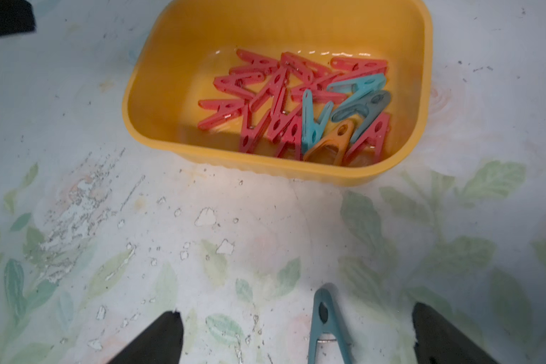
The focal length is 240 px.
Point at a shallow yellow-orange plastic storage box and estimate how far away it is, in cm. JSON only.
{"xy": [321, 19], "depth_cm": 24.2}
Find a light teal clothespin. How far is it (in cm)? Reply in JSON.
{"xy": [312, 127], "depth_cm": 23.0}
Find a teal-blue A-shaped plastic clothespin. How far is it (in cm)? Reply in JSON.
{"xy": [326, 323], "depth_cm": 18.1}
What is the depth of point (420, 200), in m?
0.21
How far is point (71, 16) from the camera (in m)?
0.37
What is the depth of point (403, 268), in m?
0.20
